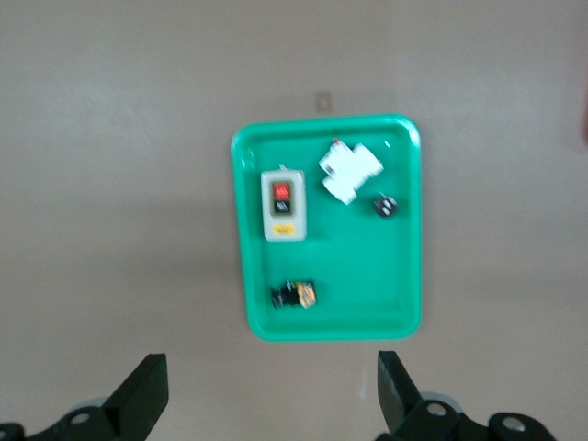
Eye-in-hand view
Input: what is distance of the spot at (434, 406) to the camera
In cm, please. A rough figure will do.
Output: Around 10 centimetres.
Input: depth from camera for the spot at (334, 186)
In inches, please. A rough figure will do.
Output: Around 20 inches.
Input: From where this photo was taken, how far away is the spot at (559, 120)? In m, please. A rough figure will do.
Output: Around 0.49 metres.
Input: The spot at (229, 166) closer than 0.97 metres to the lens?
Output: Yes.
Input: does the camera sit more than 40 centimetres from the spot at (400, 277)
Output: Yes.
